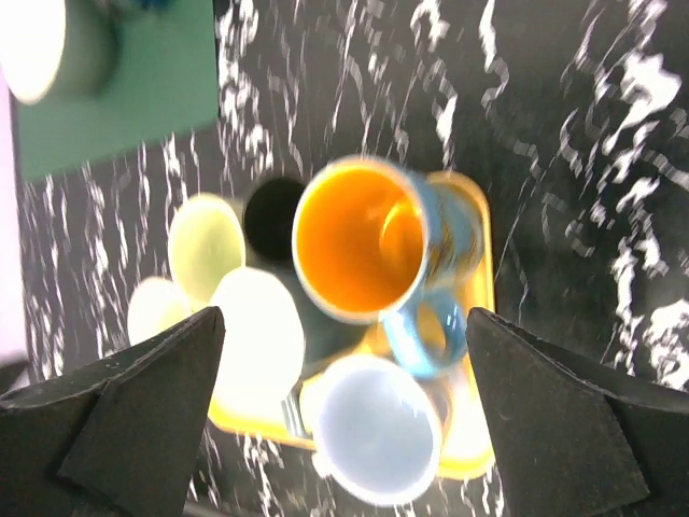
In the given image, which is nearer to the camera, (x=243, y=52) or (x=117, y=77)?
(x=243, y=52)

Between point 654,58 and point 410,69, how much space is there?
15.9 centimetres

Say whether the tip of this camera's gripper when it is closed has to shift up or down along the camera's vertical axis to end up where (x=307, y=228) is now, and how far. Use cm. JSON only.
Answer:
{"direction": "up", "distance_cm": 3.9}

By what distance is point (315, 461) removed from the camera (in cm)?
39.0

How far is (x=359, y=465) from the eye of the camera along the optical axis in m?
0.26

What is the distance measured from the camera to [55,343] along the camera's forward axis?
63.2 cm

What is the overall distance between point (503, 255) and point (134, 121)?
0.46m

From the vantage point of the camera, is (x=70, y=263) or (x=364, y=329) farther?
(x=70, y=263)

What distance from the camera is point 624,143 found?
259 millimetres

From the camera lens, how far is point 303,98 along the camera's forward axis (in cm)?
38.3

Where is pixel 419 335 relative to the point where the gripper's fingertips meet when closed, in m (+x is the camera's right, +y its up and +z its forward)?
(0.039, -0.019, 0.075)

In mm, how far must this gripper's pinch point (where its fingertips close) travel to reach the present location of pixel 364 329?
177

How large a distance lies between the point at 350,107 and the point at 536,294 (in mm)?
212

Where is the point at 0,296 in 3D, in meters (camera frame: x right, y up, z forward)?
(-0.566, -0.055, 0.677)

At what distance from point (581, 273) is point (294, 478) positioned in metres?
0.32

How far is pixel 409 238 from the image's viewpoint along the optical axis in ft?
1.07

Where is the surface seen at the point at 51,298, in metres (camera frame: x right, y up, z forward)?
(-0.453, -0.054, 0.635)

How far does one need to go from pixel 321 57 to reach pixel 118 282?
38.1cm

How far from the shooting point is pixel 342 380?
267mm

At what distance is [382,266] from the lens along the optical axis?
1.072 ft

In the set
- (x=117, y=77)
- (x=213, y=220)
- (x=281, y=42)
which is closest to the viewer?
(x=213, y=220)

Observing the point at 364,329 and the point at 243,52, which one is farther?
the point at 243,52

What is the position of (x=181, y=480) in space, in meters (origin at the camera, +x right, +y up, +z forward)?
(-0.045, -0.058, 0.111)

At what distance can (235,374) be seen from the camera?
0.927 feet

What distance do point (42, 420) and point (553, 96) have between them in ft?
1.03

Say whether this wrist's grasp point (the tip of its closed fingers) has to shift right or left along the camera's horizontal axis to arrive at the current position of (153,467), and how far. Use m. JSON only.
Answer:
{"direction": "left", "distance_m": 0.043}

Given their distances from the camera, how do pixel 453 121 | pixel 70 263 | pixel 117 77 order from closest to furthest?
pixel 453 121 → pixel 117 77 → pixel 70 263
